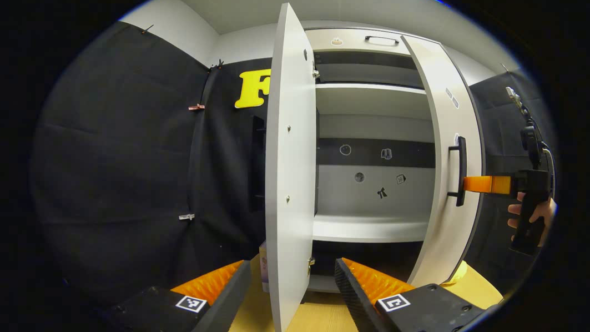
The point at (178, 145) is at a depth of 80.7 cm.
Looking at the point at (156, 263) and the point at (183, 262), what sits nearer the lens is the point at (156, 263).
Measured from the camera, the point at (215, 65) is 98.1 cm away.
